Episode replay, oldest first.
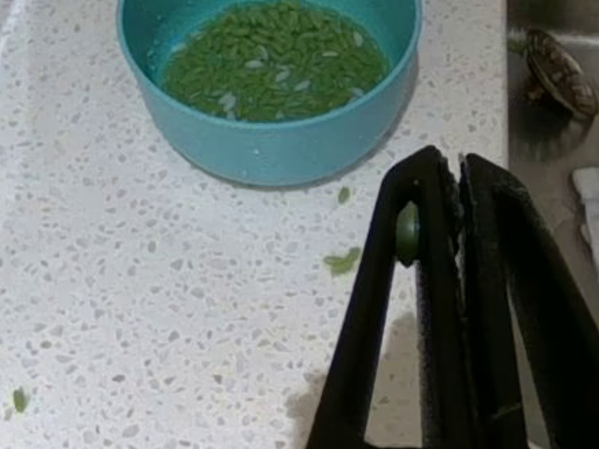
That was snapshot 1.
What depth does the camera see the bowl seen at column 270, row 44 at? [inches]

13.7 inches

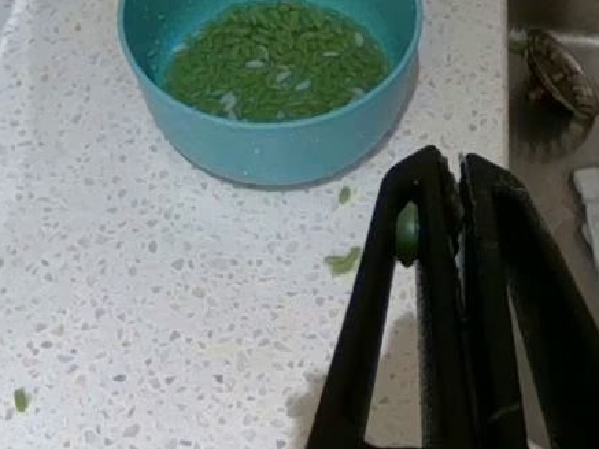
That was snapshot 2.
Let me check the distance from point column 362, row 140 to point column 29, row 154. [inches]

5.0 inches

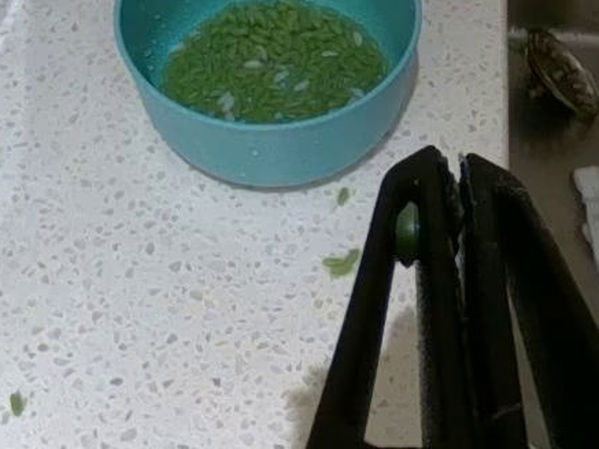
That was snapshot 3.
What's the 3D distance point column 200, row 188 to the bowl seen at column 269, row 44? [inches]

2.6 inches

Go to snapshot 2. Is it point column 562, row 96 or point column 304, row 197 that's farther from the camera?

point column 562, row 96

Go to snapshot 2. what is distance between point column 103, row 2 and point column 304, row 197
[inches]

5.1 inches

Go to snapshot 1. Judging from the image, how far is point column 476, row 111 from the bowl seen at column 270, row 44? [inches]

3.3 inches

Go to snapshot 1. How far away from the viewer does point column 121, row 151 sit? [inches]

13.2 inches

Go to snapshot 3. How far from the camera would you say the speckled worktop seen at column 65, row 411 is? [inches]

11.2 inches

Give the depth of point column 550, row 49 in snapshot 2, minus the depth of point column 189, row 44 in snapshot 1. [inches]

9.5 inches

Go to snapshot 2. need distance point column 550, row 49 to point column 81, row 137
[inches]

14.3 inches

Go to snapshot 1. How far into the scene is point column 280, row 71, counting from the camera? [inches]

13.4 inches

